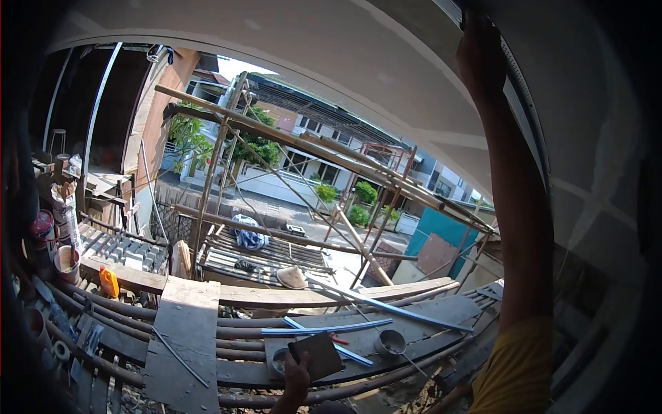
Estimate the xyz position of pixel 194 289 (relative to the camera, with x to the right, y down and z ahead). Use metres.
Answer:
(-0.785, 0.469, 0.965)

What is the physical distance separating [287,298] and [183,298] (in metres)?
0.648

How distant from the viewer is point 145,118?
2.022 metres

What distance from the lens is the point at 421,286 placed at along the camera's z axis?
1903 millimetres

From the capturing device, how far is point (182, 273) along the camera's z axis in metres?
2.863

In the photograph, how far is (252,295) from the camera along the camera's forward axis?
1162 millimetres

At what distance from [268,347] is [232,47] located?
154.1 cm

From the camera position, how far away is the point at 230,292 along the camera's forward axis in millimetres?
1092

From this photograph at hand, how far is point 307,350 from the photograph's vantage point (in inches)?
16.56

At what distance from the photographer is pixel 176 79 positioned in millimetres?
2453

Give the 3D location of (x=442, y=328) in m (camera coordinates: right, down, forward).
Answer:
(0.906, 0.982, 1.346)

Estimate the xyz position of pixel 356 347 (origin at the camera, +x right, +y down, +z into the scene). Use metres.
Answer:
(0.142, 0.777, 0.991)

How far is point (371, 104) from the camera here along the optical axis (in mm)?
1179

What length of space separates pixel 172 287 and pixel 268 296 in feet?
1.964

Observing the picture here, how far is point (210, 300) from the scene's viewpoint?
950 mm
